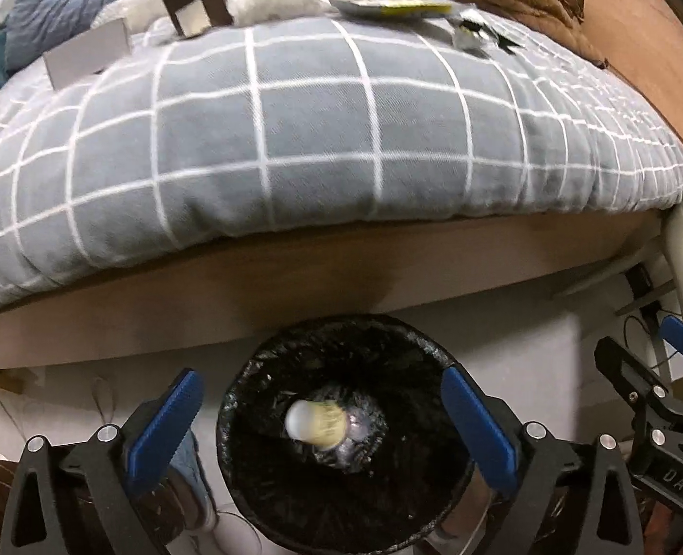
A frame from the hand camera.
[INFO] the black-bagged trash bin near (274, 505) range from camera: 26 cm.
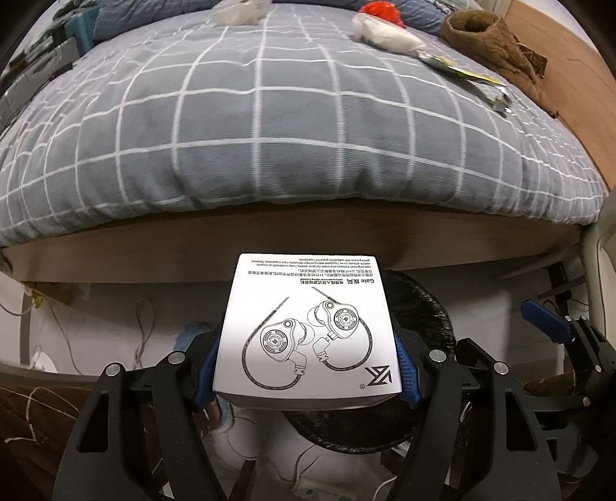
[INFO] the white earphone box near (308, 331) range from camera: 9 cm.
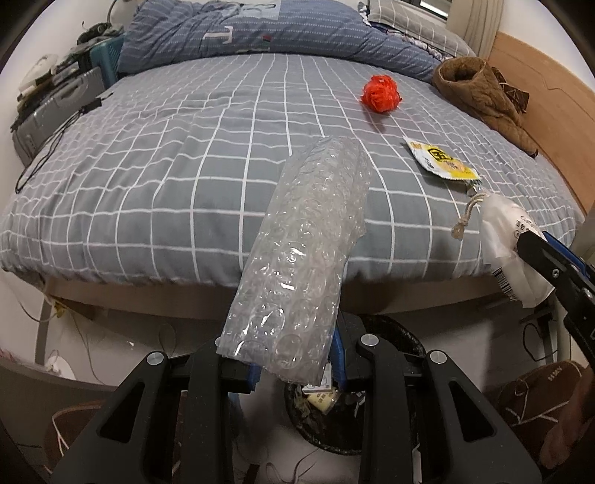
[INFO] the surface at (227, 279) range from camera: 21 cm.
